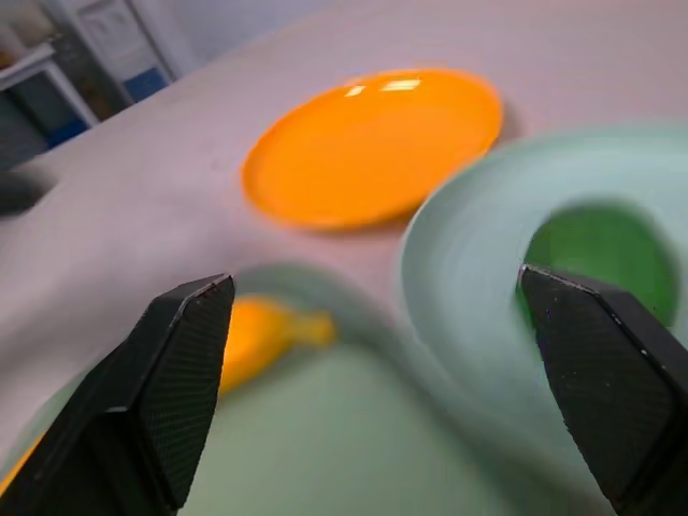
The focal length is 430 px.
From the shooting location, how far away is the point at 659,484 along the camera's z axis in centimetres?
6.1

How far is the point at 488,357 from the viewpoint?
179 millimetres

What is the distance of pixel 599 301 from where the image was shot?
74 mm

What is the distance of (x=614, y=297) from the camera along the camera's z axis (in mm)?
74

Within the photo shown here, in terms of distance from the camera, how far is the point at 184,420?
0.231 feet

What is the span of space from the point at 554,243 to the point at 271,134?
28.9 cm

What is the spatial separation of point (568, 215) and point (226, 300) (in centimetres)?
13.2

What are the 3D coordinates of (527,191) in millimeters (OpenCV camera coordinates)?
(108, -38, 241)

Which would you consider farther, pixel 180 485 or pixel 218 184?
pixel 218 184

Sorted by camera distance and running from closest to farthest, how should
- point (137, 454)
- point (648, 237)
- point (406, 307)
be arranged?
point (137, 454)
point (648, 237)
point (406, 307)

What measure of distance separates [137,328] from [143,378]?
1.3 centimetres

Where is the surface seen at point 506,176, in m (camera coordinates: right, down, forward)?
(0.099, -0.047, 0.246)

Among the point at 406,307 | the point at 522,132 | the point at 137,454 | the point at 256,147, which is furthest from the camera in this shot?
the point at 256,147

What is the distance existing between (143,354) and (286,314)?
5.33 inches

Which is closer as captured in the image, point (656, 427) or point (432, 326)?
point (656, 427)

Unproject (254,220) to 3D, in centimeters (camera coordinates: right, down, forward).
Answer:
(-6.5, -2.9, 32.9)

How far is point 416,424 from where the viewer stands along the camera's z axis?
0.567 feet

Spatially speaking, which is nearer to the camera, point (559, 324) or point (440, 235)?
point (559, 324)

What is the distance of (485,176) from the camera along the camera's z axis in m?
0.244

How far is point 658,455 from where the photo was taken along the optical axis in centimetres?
6.0

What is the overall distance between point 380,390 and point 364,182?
168mm

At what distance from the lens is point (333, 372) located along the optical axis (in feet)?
0.671

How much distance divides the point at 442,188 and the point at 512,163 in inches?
1.98
